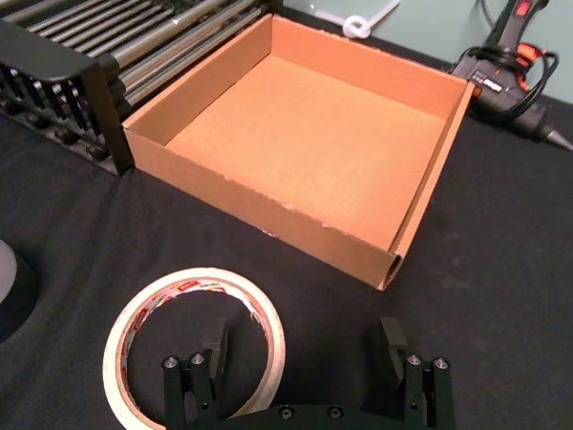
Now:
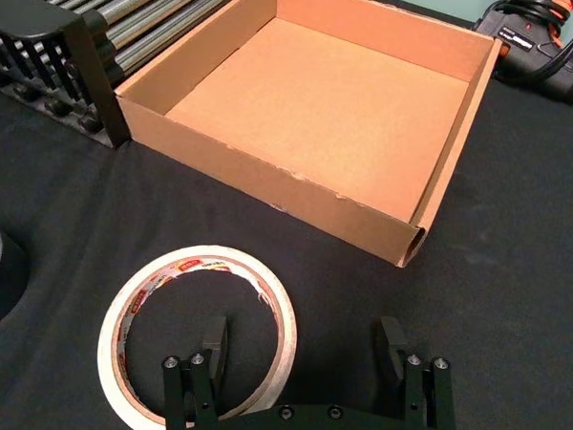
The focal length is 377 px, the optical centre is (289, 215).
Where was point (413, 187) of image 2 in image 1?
[393, 216]
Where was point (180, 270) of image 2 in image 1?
[180, 291]
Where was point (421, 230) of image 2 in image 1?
[398, 257]
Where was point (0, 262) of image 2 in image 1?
[15, 279]
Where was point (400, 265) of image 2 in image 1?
[380, 288]
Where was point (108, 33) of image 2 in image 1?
[119, 74]
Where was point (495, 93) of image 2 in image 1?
[469, 129]
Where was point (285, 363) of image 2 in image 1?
[274, 377]
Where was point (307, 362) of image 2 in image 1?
[294, 376]
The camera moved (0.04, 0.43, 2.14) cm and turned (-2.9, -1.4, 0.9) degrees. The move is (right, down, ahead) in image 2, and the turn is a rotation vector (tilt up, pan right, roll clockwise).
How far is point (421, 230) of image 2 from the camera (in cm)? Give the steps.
Match in image 1: (398, 257)
Lens distortion: small
Corrected for the turn = (398, 257) rotated by (2.9, 1.4, -0.9) degrees = (408, 236)
Parallax in x = 408 - 421 = -13 px
Pixels from centre = 408 - 289 = 119 px
Depth = (focal length · move right - pixels from centre · move ahead) / parallax = (377 · 0.04 - 119 · 2.14) / (-13) = (15.08 - 254.66) / (-13) = -239.58 / (-13) = 18.4 cm
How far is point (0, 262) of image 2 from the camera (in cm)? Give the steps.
Match in image 1: (15, 279)
Lens distortion: small
Corrected for the turn = (15, 279) rotated by (2.9, 1.4, -0.9) degrees = (32, 263)
Parallax in x = 32 - 0 = 32 px
Pixels from centre = 32 - 289 = -257 px
Depth = (focal length · move right - pixels from centre · move ahead) / parallax = (377 · 0.04 - (-257) · 2.14) / 32 = (15.08 - (-549.98)) / 32 = 565.06 / 32 = 17.7 cm
